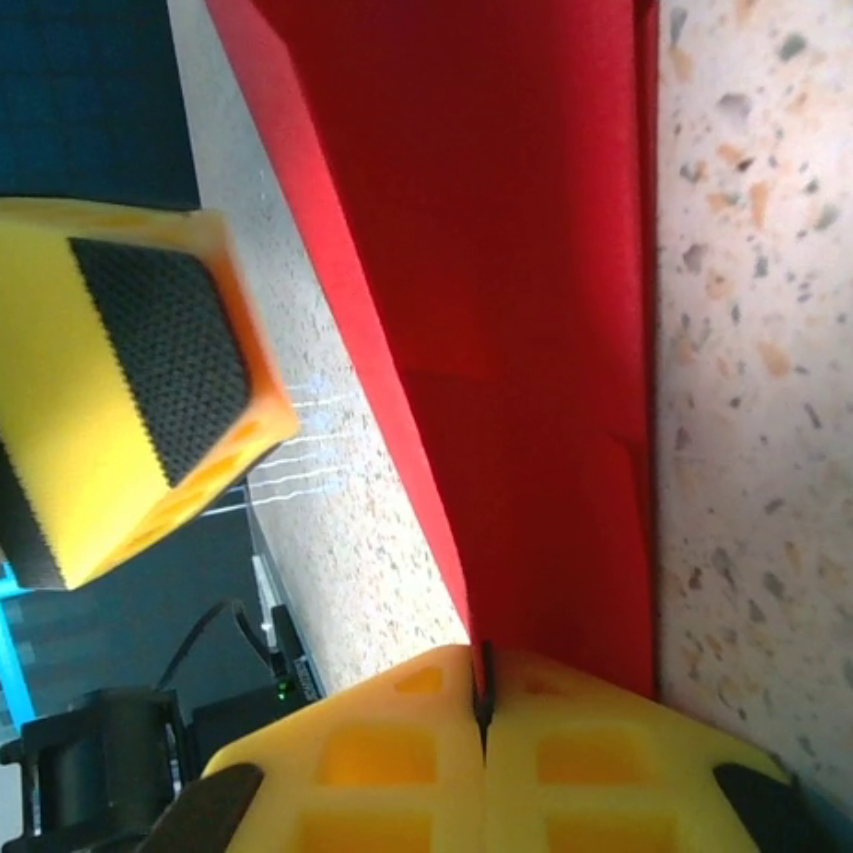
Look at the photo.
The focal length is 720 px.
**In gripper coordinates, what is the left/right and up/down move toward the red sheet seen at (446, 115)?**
5 millimetres to the left, then 67 millimetres up.

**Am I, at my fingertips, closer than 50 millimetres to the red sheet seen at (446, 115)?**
No.

